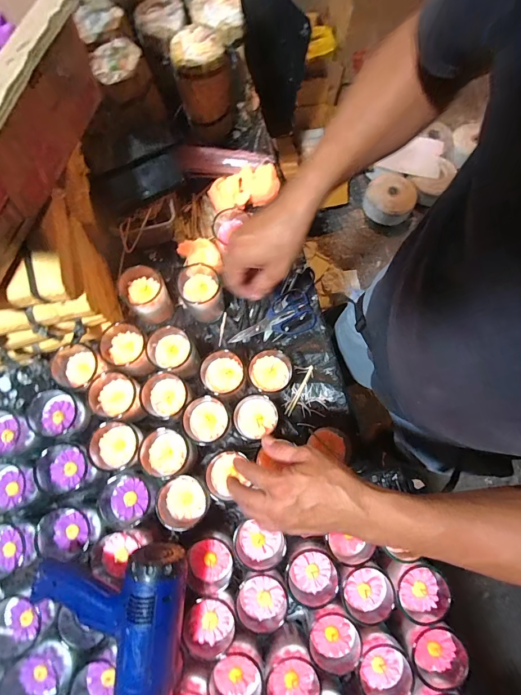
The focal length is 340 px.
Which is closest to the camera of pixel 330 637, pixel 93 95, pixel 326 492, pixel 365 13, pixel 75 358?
pixel 326 492

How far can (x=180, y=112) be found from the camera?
697mm

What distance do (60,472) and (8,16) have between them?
1.885 ft

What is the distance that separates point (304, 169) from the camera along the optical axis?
395mm

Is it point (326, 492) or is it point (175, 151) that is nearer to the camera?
point (326, 492)

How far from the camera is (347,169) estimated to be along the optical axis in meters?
0.392

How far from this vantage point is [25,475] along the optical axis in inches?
19.45

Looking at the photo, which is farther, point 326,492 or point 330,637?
point 330,637

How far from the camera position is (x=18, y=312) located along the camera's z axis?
0.455 meters

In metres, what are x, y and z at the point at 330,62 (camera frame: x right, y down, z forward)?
(0.276, -1.105, 1.393)

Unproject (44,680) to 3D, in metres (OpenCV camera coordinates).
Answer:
(-0.281, 0.433, 0.421)

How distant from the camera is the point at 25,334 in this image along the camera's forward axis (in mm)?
500

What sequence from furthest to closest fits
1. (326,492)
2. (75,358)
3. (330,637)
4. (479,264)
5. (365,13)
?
(365,13), (75,358), (330,637), (326,492), (479,264)

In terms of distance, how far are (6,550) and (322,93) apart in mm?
1730

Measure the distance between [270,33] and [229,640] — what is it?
1.362 meters

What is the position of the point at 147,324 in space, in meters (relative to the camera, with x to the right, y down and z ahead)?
(-0.206, -0.039, 0.635)

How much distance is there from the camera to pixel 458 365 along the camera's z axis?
291mm

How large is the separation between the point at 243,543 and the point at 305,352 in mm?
326

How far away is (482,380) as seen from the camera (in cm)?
27.5

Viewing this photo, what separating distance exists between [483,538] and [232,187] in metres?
0.660

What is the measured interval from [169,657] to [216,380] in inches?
13.77

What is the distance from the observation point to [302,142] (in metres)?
1.536

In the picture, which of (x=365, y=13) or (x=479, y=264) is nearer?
(x=479, y=264)
